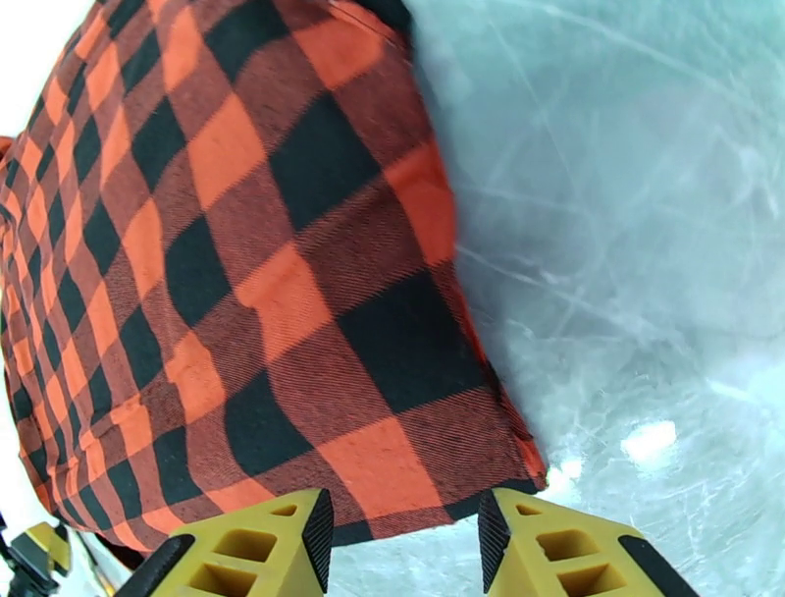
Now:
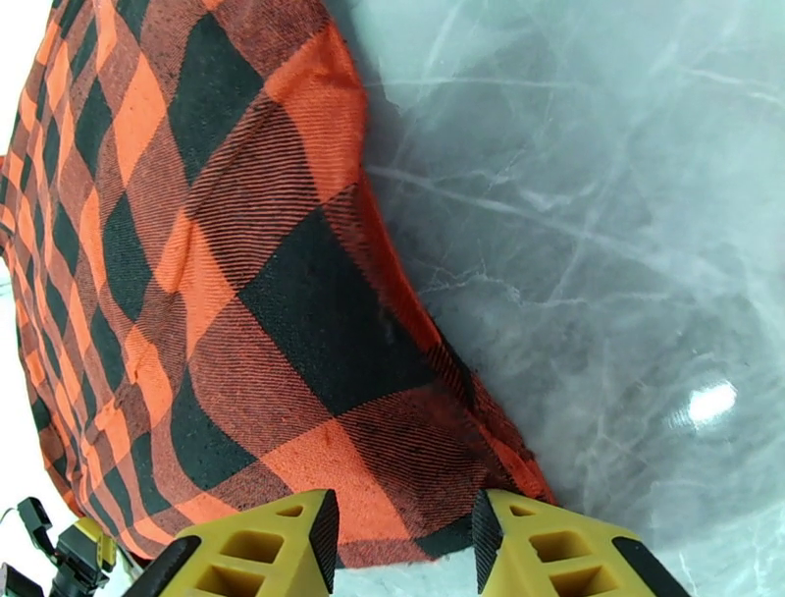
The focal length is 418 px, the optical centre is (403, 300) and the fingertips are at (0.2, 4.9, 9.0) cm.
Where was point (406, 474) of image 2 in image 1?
[446, 456]
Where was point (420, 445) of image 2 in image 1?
[460, 436]
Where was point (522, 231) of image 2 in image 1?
[538, 295]
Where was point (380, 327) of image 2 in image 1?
[455, 351]
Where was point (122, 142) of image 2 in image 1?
[200, 169]
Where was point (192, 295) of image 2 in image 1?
[279, 312]
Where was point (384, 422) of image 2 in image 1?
[434, 419]
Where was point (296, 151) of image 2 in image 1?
[407, 226]
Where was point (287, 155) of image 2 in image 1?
[398, 227]
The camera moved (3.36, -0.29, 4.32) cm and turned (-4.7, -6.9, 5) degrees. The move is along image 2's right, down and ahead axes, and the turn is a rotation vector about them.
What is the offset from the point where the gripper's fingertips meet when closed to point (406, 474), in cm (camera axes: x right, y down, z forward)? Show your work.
Match in image 1: (446, 456)
Lens distortion: small
With the camera's turn undone = (446, 456) rotated by (4.7, 6.9, -5) degrees = (508, 414)
Parallax in x = 508 - 406 = 102 px
Pixels from centre = 508 - 403 = 105 px
Depth = (focal length * move right - pixels from centre * move ahead) / parallax = (418 * 3.36 - 105 * 4.32) / 102 = (1404.48 - 453.6) / 102 = 950.88 / 102 = 9.3 cm
Right of the camera: about 0.1 cm
Down from the camera: about 4.1 cm
Offset = (right, down, depth) - fingertips = (0.1, 4.1, 9.3) - (0.2, 4.9, 9.0) = (-0.1, -0.8, 0.3) cm
Between the fingers? maybe
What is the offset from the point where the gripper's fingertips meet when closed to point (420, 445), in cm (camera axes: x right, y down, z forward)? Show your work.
Match in image 1: (460, 436)
Lens distortion: small
With the camera's turn undone = (460, 436) rotated by (4.7, 6.9, -5) degrees = (521, 394)
Parallax in x = 521 - 420 = 101 px
Pixels from centre = 521 - 403 = 118 px
Depth = (focal length * move right - pixels from centre * move ahead) / parallax = (418 * 3.36 - 118 * 4.32) / 101 = (1404.48 - 509.76) / 101 = 894.72 / 101 = 8.9 cm
Right of the camera: about 0.4 cm
Down from the camera: about 3.2 cm
Offset = (right, down, depth) - fingertips = (0.4, 3.2, 8.9) - (0.2, 4.9, 9.0) = (0.2, -1.7, -0.1) cm
Between the fingers? maybe
